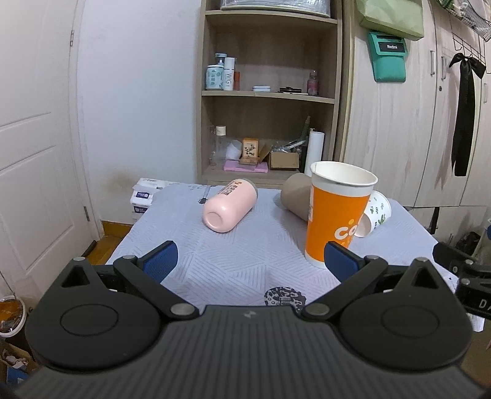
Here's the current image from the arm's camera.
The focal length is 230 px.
Check whether the width of the pink cup is under 4 inches. Reply YES or NO.
YES
